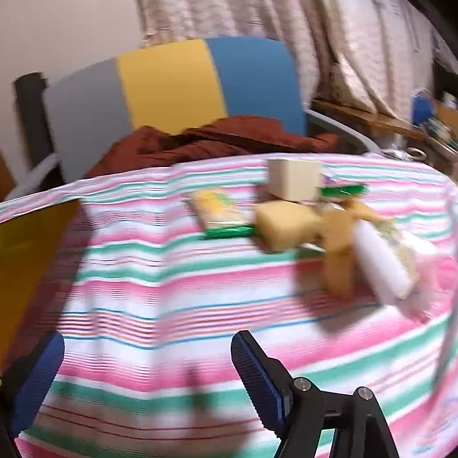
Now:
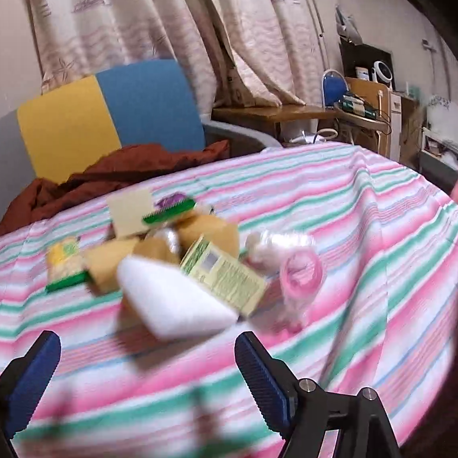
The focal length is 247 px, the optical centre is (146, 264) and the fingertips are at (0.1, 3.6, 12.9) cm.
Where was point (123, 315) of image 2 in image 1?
[299, 277]
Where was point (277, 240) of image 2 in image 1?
[416, 241]
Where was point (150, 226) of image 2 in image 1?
[319, 198]
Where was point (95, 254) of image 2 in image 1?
[274, 210]
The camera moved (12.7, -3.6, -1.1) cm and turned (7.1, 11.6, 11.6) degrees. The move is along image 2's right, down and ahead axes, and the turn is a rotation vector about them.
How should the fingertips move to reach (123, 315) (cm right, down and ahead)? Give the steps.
Same point in image 1: (299, 277)
Lens distortion: too large to triangulate
Estimated depth ~ 23.6 cm
Right of the camera = (x - centre x) * depth / focal length = (123 - 146) * 23.6 / 247 = -2.2 cm
Down from the camera = (y - centre y) * depth / focal length = (315 - 264) * 23.6 / 247 = 4.9 cm
Offset = (right, down, depth) - fingertips = (-2.2, 4.9, 23.6) - (0.1, 3.6, 12.9) = (-2.3, 1.3, 10.7) cm
Between the fingers? no
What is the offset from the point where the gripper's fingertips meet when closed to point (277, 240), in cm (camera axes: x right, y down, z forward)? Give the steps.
Same point in image 1: (416, 241)
Lens distortion: too large to triangulate
Estimated depth ~ 21.3 cm
Right of the camera ~ 12.6 cm
Down from the camera ~ -2.3 cm
Offset = (right, down, depth) - fingertips = (12.6, -2.3, 21.3) - (0.1, 3.6, 12.9) = (12.5, -5.9, 8.4) cm
Between the fingers? no
